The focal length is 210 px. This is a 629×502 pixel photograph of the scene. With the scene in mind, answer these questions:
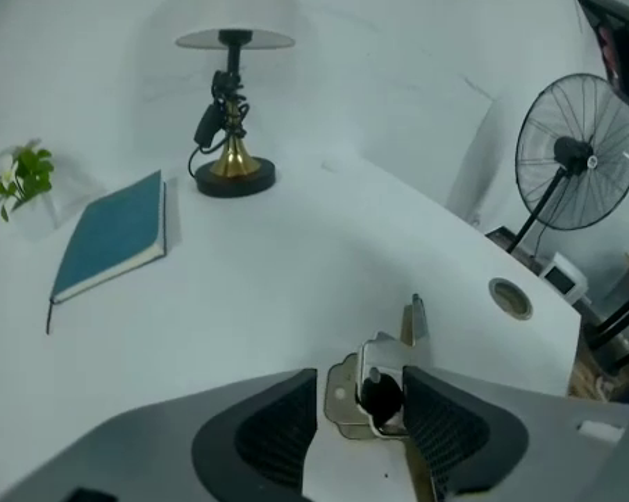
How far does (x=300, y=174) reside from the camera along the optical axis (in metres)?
0.412

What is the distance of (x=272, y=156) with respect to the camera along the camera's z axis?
45.0cm

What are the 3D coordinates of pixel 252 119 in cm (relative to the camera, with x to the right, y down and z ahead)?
(-13.4, -25.9, 39.1)

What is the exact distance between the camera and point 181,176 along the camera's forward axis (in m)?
0.368

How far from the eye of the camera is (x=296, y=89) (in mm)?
388

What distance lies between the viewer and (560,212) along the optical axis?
0.540 m

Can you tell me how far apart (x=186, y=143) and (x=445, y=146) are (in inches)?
32.04

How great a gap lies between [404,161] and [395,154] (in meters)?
0.056

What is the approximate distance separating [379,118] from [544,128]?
86.9 centimetres

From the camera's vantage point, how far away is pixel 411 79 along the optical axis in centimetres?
45.6

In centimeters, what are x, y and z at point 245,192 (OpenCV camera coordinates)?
(-11.1, -9.3, 33.3)

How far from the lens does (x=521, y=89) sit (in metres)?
0.637

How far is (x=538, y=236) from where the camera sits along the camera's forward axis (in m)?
1.096

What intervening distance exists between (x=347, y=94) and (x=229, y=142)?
1.013 ft

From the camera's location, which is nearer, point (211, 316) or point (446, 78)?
point (211, 316)

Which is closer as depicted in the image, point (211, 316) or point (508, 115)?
point (211, 316)

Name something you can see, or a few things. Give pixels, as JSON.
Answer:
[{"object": "small silver metal fitting", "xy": [367, 394]}]
